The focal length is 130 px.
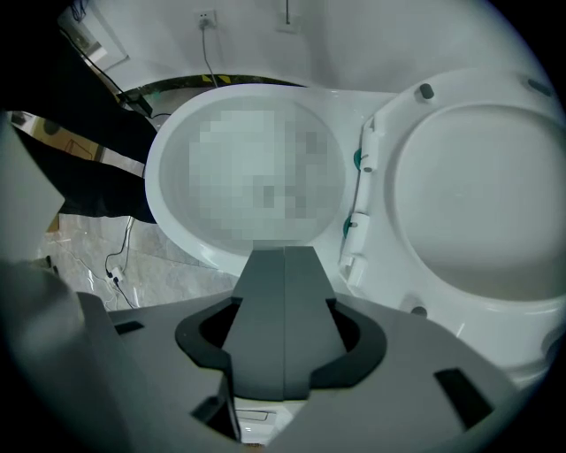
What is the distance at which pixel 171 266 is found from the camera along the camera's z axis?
557mm

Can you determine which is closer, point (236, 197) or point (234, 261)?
point (234, 261)

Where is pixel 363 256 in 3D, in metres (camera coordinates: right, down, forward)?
(0.128, 0.050, 0.191)

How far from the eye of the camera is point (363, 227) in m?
0.200

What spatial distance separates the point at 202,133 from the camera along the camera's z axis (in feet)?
0.792

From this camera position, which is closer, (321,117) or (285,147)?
(321,117)

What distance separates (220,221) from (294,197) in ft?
0.570

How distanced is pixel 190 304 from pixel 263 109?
353 mm

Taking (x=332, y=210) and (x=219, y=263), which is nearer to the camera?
(x=219, y=263)

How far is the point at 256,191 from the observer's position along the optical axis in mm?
292

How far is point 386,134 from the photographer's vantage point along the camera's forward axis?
0.573 ft

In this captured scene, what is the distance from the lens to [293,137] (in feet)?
0.942

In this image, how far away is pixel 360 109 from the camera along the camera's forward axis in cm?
20.8

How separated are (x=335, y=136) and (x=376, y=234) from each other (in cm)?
20.7

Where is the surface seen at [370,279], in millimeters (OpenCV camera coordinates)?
(128, 80, 170)

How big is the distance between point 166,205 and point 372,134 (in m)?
0.393

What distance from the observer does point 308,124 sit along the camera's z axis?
0.256m
